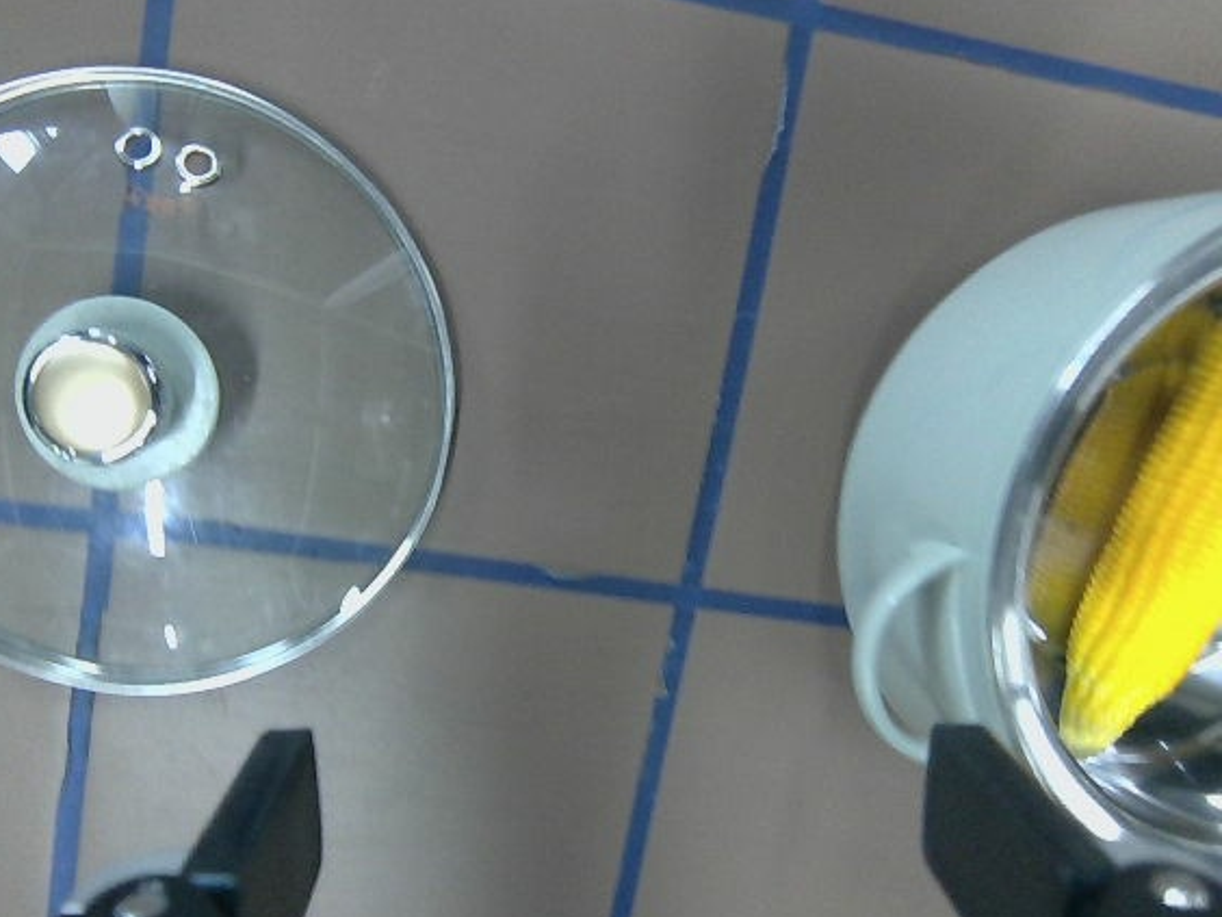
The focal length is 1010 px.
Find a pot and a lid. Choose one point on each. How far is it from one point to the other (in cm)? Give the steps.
Pot: pixel (941, 493), depth ~ 31.3 cm
Lid: pixel (269, 428), depth ~ 39.8 cm
Gap in the image plane ~ 23.2 cm
Depth gap = 39.8 - 31.3 = 8.5 cm
Straight-line distance = sqrt(gap in the image plane**2 + depth gap**2) = sqrt(23.2**2 + 8.5**2) = 24.7 cm
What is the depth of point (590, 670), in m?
0.43
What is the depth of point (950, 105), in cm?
40.2
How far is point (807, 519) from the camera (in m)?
0.43
